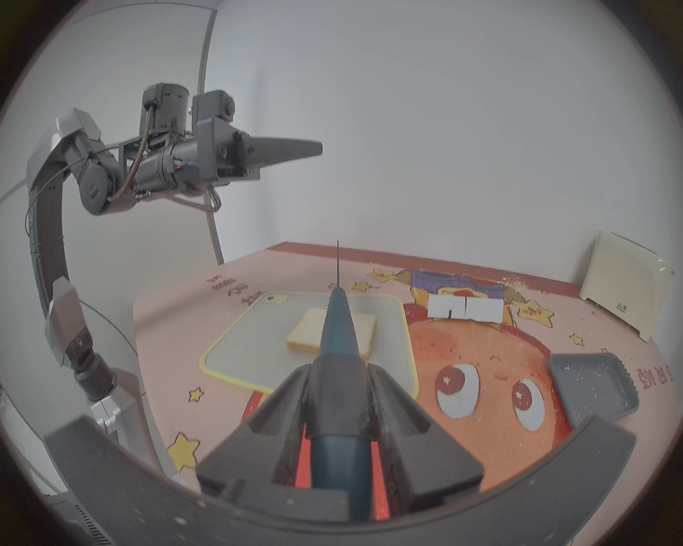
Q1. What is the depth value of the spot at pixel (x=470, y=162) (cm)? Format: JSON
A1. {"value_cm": 34.5}

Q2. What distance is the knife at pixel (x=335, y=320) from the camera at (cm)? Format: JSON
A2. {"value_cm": 10.0}

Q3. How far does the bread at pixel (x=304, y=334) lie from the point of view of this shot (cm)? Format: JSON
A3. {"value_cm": 22.3}

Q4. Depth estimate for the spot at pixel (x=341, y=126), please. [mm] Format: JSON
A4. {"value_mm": 472}

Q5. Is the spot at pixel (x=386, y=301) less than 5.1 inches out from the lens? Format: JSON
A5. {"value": false}

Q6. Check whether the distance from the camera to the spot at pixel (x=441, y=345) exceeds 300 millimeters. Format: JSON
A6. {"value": false}

